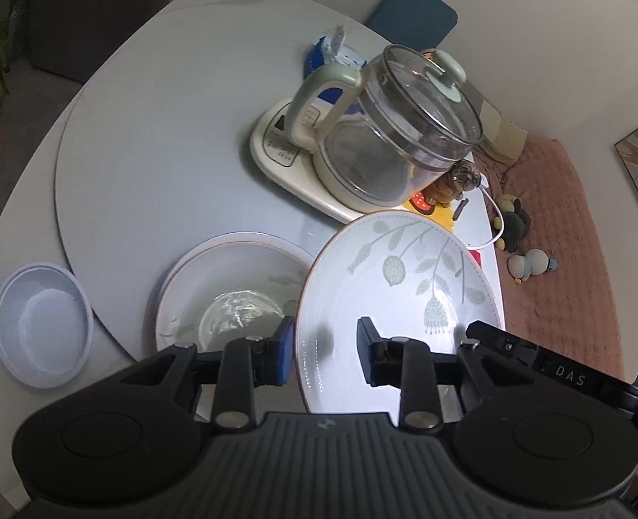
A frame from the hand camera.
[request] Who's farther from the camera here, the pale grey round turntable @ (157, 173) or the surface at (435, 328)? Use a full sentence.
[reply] Between the pale grey round turntable @ (157, 173) and the surface at (435, 328), the object deeper in the scene is the pale grey round turntable @ (157, 173).
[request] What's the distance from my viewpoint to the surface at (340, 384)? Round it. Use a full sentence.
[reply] Seen from the camera, the surface at (340, 384) lies at a depth of 17 centimetres.
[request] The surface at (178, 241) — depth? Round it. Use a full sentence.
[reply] Relative to the camera, the surface at (178, 241) sits at a depth of 33 centimetres.
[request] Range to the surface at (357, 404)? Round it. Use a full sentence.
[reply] The distance between the lens and the surface at (357, 404) is 17 centimetres.
